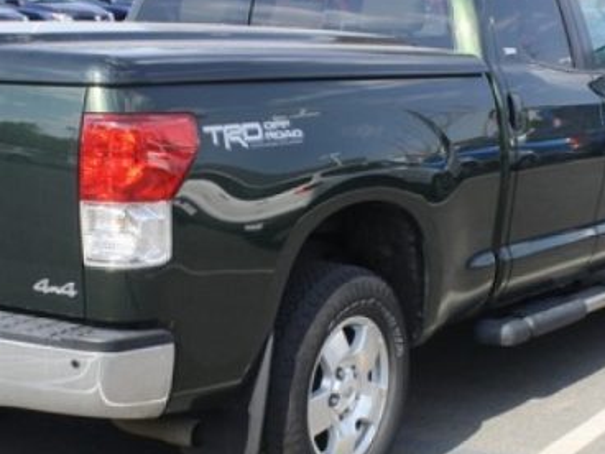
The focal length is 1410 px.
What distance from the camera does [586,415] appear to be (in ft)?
20.6

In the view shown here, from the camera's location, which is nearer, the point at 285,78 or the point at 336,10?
the point at 285,78

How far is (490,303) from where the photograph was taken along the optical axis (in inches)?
234

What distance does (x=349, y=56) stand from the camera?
500 centimetres

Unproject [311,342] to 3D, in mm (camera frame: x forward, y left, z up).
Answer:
(4716, -30, -387)

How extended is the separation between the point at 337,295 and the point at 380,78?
0.82 meters

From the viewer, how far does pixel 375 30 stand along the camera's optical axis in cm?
604

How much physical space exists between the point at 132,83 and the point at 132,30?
49.4 inches

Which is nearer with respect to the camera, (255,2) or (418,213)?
(418,213)

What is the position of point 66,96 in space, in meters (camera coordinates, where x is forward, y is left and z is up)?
(4.10, 0.68, 0.38)

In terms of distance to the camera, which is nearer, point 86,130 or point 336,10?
point 86,130

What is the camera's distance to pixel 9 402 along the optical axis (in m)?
4.22

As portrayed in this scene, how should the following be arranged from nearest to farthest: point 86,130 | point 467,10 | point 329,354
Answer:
point 86,130
point 329,354
point 467,10

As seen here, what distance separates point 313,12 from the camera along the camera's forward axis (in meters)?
6.23

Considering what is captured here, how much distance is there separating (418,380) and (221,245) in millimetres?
2716

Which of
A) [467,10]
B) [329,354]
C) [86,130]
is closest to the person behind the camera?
[86,130]

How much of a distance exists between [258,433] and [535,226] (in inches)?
78.1

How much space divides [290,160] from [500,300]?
5.89 feet

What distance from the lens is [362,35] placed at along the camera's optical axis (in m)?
5.91

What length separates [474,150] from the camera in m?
5.56

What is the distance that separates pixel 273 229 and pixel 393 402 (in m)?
1.08

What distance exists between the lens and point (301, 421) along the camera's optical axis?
4.74 metres

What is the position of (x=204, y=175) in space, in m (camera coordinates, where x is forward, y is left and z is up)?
(4.22, 0.29, 0.15)
